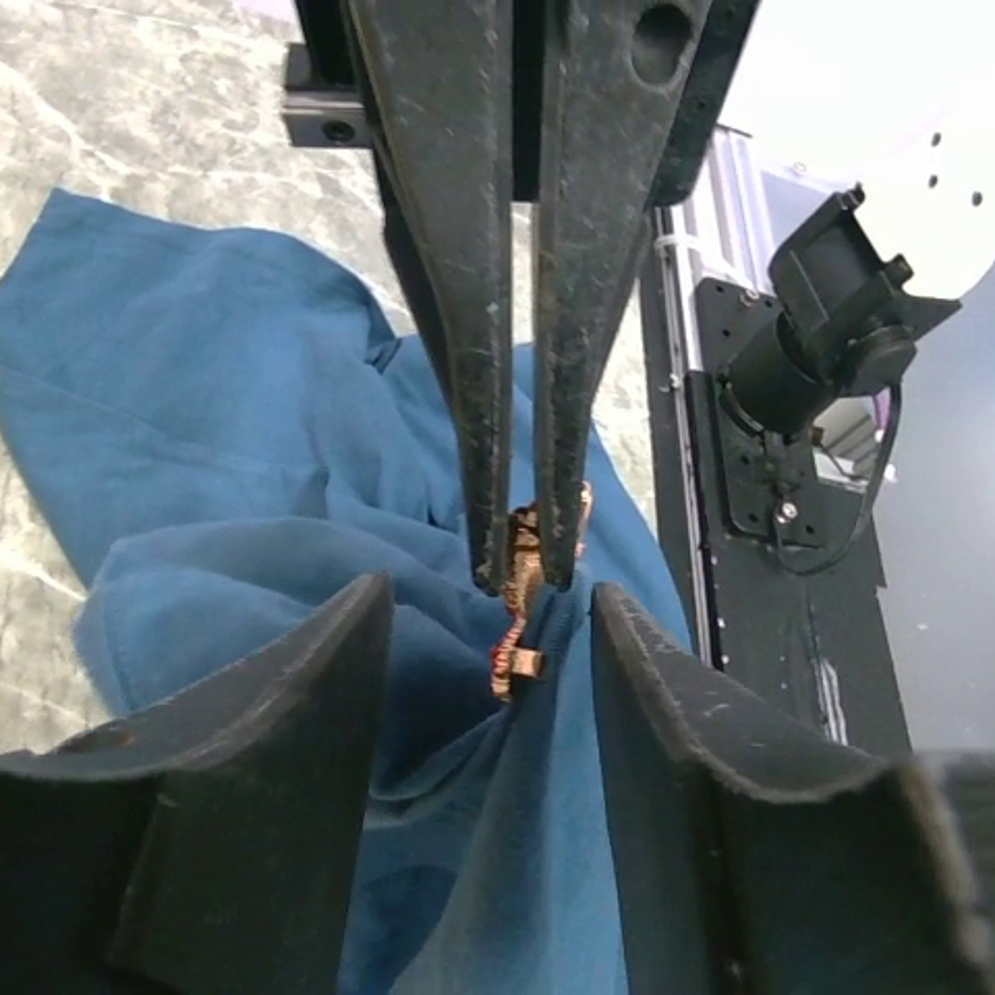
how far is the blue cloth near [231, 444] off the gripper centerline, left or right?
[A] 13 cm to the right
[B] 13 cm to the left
[B] 13 cm to the left
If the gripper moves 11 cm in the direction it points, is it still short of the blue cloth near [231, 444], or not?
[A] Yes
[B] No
[A] Yes
